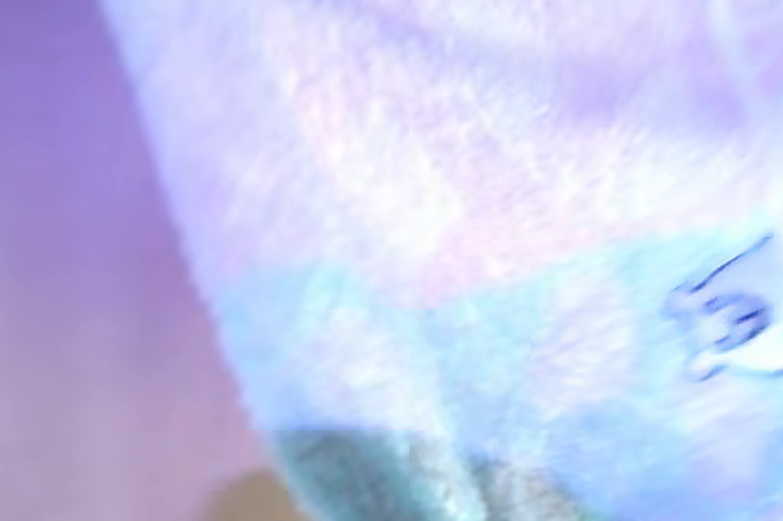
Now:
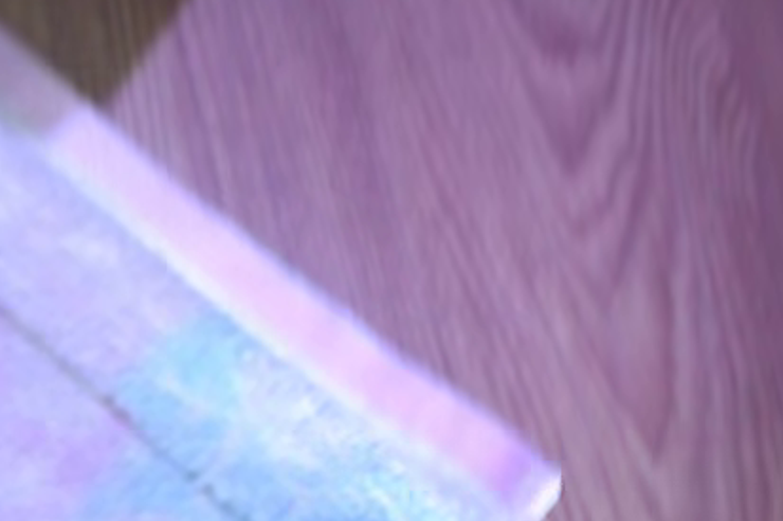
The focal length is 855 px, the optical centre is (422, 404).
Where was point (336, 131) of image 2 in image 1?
out of view
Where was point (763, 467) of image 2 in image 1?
out of view
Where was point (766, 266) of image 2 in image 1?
out of view
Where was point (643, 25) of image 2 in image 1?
out of view
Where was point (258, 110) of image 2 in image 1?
out of view
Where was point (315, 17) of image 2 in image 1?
out of view
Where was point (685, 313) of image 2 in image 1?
out of view
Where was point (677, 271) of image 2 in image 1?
out of view
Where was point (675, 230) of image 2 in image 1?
out of view
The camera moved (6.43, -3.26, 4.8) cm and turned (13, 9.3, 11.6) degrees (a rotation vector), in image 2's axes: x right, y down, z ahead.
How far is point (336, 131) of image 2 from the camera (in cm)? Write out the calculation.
Same point in image 1: out of view, so can't triangulate
Depth by eye ≈ 19.8 cm
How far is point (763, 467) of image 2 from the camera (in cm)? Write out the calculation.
Same point in image 1: out of view, so can't triangulate
Depth by eye ≈ 22.2 cm
